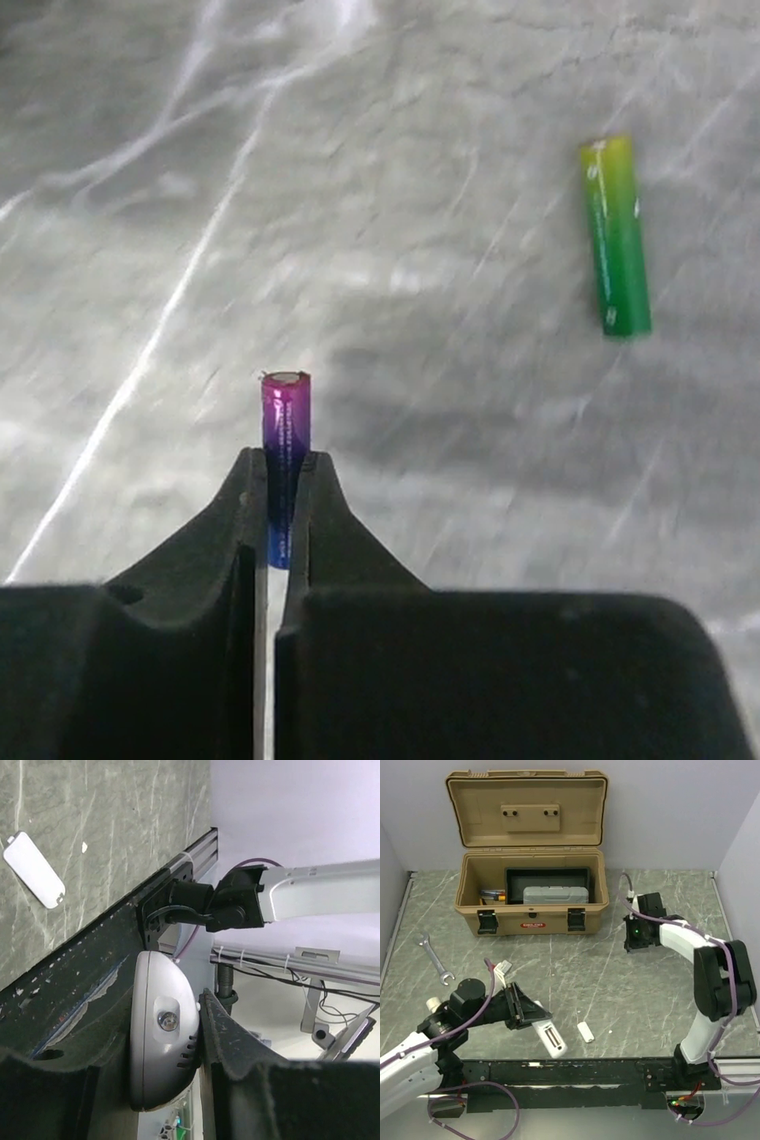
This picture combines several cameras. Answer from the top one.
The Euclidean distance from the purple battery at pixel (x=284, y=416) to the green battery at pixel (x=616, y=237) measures 79 mm.
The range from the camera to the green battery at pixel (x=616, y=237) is 149 mm.
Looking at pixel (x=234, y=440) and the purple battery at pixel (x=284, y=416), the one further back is pixel (x=234, y=440).
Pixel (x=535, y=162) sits 153 mm from the camera.
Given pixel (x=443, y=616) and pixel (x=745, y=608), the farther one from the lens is pixel (x=745, y=608).
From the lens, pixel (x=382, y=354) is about 168 mm away.
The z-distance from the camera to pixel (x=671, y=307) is 161 mm.
